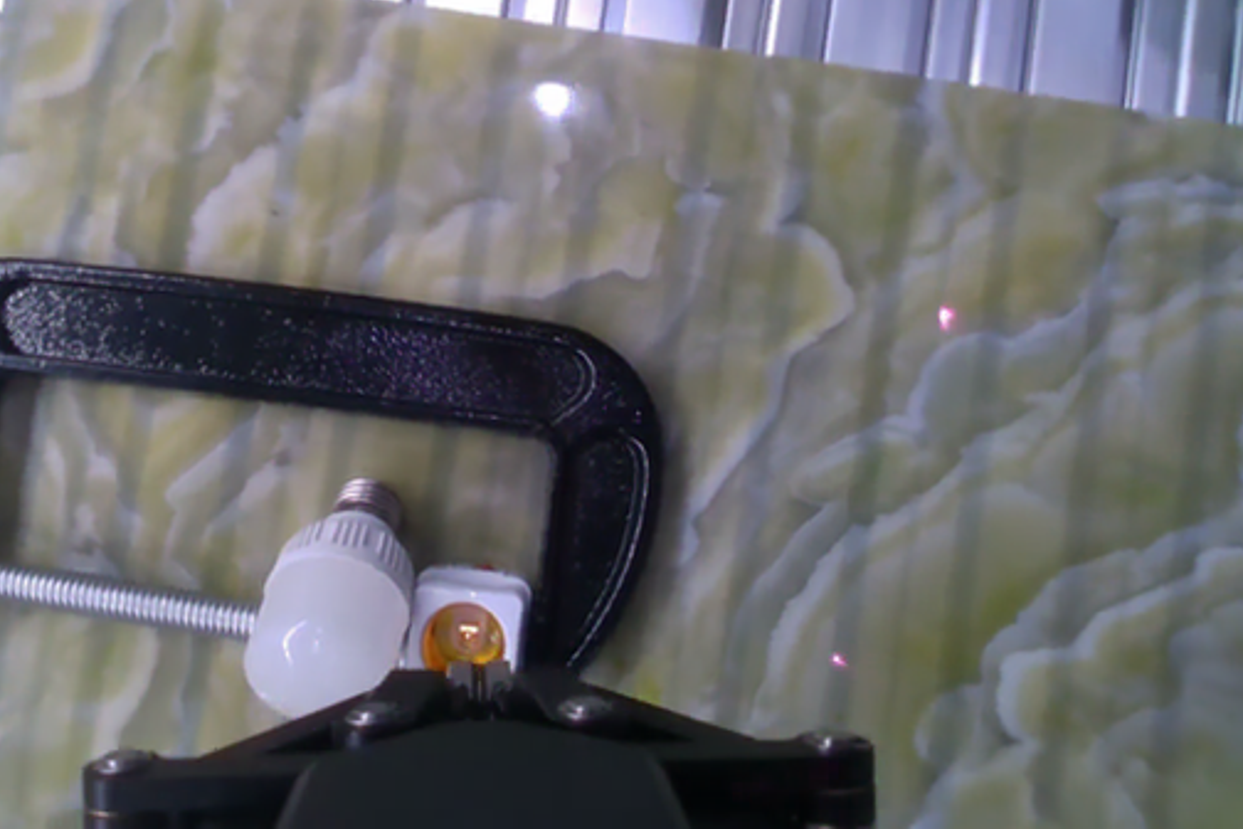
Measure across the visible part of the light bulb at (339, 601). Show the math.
Real span ≈ 4.8 cm
Edges: (266, 580), (408, 622)
Span in pixels = √((408 − 266)² + (622 − 580)²) = 148 px
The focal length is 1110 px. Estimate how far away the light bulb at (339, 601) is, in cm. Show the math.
Distance from the camera = focal length × real span / span in pixels = 1110 × 4.8 / 148 = 36.0 cm
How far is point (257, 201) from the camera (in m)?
0.44
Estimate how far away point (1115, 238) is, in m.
0.43
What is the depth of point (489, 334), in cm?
42.0
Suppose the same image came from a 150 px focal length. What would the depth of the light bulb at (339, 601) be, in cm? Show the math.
Distance from the camera = focal length × real span / span in pixels = 150 × 4.8 / 148 = 4.9 cm
